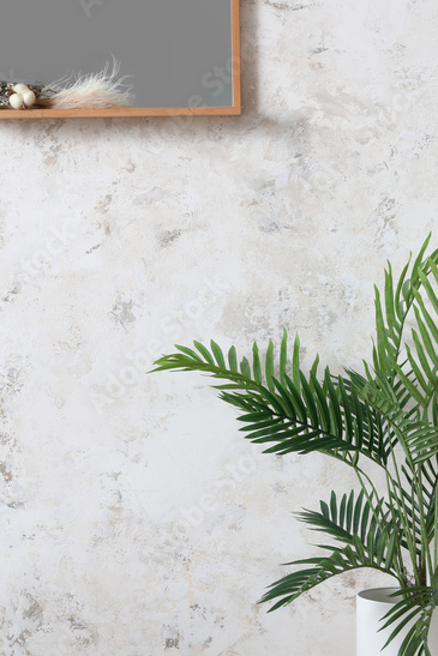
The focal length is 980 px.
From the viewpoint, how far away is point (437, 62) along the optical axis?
2.06 meters

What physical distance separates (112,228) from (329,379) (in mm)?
603

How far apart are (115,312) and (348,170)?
0.58 metres

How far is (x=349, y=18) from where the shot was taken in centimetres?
207

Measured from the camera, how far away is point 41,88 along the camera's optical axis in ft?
6.80

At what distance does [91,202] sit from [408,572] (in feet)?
3.41

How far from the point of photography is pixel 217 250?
82.4 inches

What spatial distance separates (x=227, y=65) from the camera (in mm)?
2058

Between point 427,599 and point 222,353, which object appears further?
point 222,353

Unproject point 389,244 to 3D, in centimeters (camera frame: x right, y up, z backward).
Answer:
(36, 18, -207)

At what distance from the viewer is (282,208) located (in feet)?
6.83

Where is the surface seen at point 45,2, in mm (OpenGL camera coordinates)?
(-361, 676, -2079)

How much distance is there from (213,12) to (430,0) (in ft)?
1.49

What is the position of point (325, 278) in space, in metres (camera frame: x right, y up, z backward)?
(0.23, 0.10, -2.08)

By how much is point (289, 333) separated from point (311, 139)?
1.35 feet

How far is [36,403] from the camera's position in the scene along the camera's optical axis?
2.12 m

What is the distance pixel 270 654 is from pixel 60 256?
3.14 feet

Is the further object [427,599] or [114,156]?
[114,156]

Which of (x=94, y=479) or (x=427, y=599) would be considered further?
(x=94, y=479)

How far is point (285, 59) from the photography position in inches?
81.8

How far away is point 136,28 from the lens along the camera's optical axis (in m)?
2.07
